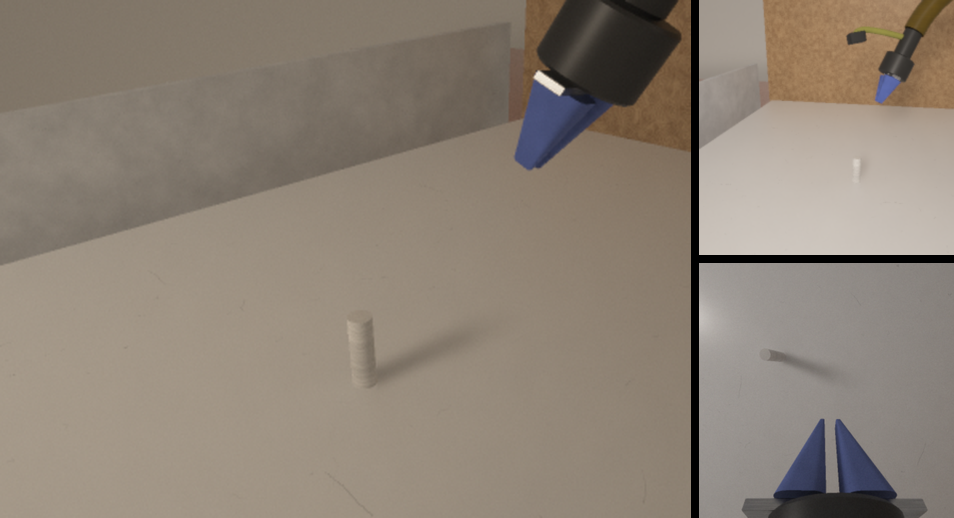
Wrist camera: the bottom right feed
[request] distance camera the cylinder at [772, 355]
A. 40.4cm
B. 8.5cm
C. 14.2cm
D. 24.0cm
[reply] D.
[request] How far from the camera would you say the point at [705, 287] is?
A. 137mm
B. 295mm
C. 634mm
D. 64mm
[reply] B.
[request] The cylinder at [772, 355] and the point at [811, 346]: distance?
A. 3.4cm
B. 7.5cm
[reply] B.
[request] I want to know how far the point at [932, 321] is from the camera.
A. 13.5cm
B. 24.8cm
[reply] B.
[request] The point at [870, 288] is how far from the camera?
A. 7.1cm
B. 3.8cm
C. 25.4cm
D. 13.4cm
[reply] C.
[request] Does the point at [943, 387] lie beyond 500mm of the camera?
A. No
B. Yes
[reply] A.
